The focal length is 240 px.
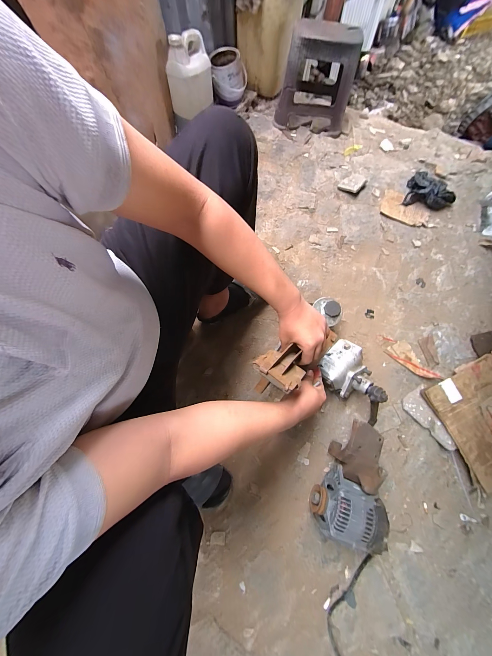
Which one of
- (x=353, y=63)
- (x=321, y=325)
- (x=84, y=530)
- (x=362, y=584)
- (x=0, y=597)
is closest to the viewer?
(x=0, y=597)

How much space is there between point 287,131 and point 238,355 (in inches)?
43.37

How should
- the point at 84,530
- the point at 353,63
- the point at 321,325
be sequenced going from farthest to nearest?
the point at 353,63 → the point at 321,325 → the point at 84,530

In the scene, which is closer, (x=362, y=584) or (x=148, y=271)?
(x=148, y=271)

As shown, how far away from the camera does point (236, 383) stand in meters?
0.770

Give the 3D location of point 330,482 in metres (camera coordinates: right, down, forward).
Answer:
(0.224, 0.409, 0.635)

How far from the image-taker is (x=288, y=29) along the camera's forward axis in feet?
3.270

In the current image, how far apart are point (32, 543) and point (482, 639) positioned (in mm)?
1031

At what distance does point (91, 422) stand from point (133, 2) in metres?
1.181

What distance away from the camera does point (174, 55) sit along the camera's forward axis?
849 mm

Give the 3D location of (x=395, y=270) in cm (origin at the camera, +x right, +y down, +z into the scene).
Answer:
(57.8, -22.2, 92.4)

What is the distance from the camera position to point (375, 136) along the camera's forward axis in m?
1.177

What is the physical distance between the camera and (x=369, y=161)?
110.1cm

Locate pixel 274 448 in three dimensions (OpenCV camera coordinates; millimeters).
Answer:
(87, 376, 747)

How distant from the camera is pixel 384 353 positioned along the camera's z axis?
2.718 feet

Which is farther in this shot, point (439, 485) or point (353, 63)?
point (353, 63)

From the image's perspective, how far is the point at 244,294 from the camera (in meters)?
0.789

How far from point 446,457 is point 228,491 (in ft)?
2.142

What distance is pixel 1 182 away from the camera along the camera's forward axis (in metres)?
0.163

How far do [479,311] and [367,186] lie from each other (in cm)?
66.1

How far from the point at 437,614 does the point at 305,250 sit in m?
1.112

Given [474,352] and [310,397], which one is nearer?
[310,397]

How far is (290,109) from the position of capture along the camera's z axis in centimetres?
109.2
